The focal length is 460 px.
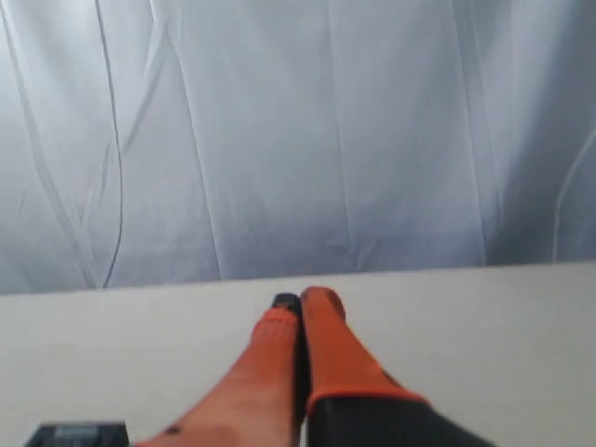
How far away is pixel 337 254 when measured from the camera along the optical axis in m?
0.700

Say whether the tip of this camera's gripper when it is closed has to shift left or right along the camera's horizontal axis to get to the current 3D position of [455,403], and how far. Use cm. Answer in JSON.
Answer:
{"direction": "right", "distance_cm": 13.3}

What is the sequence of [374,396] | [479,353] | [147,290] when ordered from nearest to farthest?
[374,396] < [479,353] < [147,290]

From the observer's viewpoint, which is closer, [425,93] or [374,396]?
[374,396]

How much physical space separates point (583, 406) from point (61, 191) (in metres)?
0.717

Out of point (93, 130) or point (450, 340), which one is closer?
point (450, 340)

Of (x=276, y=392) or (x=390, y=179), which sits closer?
(x=276, y=392)

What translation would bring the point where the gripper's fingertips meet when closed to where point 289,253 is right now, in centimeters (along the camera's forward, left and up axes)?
(58.7, 1.4, -3.9)

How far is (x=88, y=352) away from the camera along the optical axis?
49.9 centimetres

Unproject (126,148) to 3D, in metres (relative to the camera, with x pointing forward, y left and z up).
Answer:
(0.687, 0.254, 0.087)

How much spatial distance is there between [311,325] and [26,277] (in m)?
0.822

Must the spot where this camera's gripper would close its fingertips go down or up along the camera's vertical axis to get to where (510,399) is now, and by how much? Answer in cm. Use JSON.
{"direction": "down", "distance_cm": 13.0}

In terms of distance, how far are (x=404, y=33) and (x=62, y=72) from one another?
0.479 meters

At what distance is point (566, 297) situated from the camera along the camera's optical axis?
533 mm

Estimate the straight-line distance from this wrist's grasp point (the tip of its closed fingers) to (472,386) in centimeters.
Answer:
35.2

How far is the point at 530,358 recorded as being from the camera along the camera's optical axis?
440 millimetres

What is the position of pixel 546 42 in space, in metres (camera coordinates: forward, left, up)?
(0.573, -0.308, 0.204)

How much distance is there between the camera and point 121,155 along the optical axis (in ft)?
2.269

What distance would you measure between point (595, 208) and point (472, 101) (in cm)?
22.6

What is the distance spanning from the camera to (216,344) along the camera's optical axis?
0.502 metres

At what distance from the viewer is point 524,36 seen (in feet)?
1.887

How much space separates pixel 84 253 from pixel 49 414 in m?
0.369

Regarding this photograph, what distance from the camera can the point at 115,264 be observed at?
0.748 m

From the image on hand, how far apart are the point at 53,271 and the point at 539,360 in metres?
0.713

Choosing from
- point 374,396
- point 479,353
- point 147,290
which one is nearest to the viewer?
point 374,396

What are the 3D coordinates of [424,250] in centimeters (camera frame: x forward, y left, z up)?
(68.4, -18.9, -6.4)

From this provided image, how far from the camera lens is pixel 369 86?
62.3 cm
